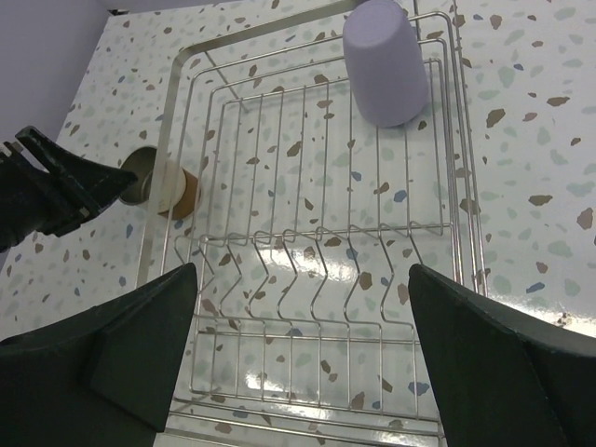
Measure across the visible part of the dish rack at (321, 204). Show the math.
True span ≈ 33.6 cm
Edge pixels: (147, 221), (480, 223)
Span in the image = √((480 - 147)² + (223 - 221)²) = 333 px
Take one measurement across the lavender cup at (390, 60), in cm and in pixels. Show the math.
True span ≈ 6.8 cm
Edge pixels: (348, 71), (420, 53)
Span in the image = √((420 - 348)² + (71 - 53)²) = 74 px
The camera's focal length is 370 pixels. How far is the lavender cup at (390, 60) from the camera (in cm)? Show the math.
Depth = focal length × true span / span in the image = 370 × 6.8 / 74 = 34.0 cm
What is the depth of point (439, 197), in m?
0.382
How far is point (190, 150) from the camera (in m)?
0.529
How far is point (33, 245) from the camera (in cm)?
59.9
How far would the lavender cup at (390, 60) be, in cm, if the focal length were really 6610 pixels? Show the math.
Depth = focal length × true span / span in the image = 6610 × 6.8 / 74 = 607.4 cm
